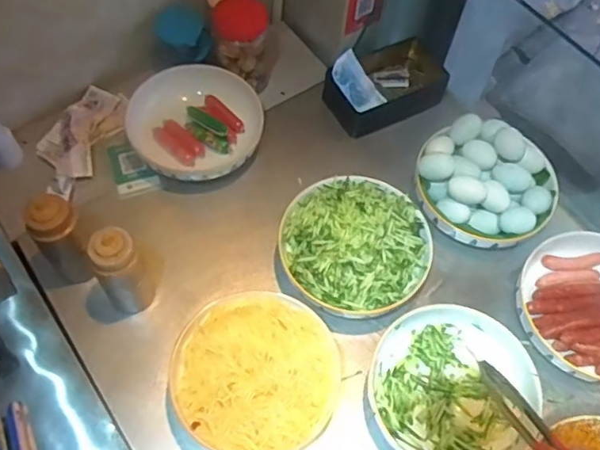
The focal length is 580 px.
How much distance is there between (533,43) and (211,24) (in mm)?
1471

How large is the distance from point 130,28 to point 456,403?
0.787 m

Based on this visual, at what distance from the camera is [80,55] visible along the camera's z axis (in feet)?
3.149

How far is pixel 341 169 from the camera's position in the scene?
1015 millimetres

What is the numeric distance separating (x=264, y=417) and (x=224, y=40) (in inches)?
23.71

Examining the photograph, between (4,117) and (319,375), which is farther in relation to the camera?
(4,117)

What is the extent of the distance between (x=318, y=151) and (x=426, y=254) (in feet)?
0.875

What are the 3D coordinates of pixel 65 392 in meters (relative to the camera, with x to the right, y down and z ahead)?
(-0.317, 0.227, 0.785)

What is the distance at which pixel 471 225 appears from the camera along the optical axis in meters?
0.908

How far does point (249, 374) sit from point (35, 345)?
1.056 feet

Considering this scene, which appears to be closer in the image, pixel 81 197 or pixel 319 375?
pixel 319 375

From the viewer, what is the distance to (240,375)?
0.755 m

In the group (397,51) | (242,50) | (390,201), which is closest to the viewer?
(390,201)

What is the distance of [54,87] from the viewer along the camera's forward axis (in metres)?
0.959

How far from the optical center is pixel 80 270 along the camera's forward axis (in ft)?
2.737

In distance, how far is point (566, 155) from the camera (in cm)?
187.5

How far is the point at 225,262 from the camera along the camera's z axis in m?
0.904

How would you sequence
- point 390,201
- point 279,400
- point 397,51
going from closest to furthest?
point 279,400, point 390,201, point 397,51

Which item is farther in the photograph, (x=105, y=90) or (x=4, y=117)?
(x=105, y=90)

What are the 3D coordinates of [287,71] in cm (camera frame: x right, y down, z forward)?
(-2.5, -29.7, 112.5)

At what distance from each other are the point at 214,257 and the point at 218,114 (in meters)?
0.247

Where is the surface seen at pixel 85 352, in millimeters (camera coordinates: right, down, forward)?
(-302, 179, 817)

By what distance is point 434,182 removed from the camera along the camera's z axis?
0.909 meters
